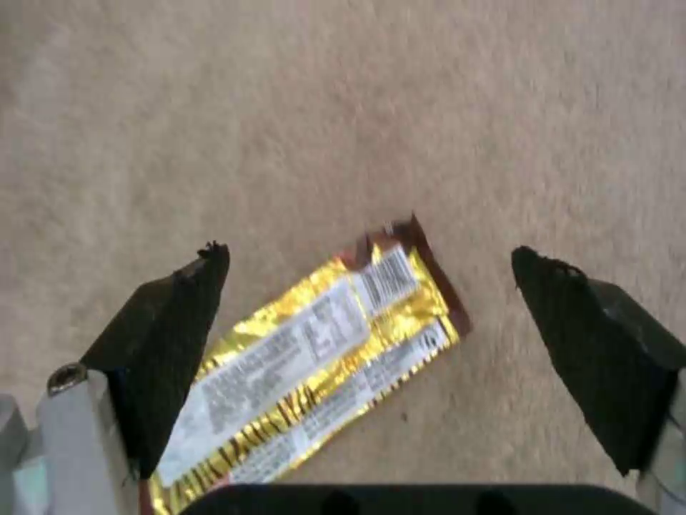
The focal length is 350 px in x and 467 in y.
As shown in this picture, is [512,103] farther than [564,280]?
Yes

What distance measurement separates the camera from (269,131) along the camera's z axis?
0.242 meters

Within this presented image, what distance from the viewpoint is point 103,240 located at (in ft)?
0.731

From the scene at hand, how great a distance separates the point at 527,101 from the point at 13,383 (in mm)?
365

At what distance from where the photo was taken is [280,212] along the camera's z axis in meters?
0.232

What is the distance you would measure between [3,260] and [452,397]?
0.289 meters

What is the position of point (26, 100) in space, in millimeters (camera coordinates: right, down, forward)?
(-218, -81, 238)

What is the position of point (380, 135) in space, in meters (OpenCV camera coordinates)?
(0.026, -0.065, 0.246)

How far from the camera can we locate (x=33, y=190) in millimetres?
227

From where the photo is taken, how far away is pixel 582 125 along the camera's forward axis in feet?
0.840

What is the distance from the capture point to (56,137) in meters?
0.234

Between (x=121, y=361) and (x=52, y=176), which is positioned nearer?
(x=121, y=361)

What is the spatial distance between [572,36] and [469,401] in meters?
0.227

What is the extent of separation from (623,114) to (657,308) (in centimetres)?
10.9

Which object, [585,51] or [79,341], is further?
[585,51]

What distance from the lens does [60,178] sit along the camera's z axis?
0.229 m

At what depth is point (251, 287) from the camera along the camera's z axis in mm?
222

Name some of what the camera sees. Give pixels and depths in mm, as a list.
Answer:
- floor (343, 115): 248 mm
- yellow-black snack wrapper (314, 357): 210 mm
